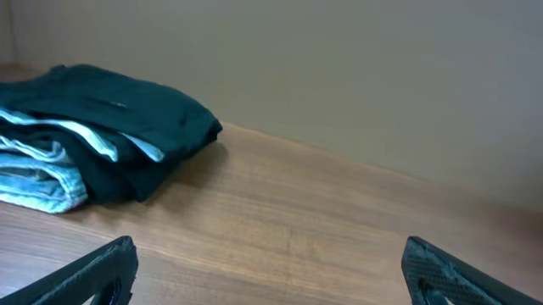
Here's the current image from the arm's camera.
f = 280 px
Between pixel (x=204, y=67) and pixel (x=283, y=204), the lens is nearest to pixel (x=283, y=204).
The estimated depth of pixel (x=323, y=71) from the camera is 56.6 centimetres.
Of the two, pixel (x=518, y=130) and pixel (x=61, y=164), the farther is pixel (x=518, y=130).
In this photo, of pixel (x=328, y=85) and pixel (x=94, y=224), the more distant one is pixel (x=328, y=85).
The 3D distance between pixel (x=283, y=204) and pixel (x=328, y=85) comes to 27.9 centimetres.
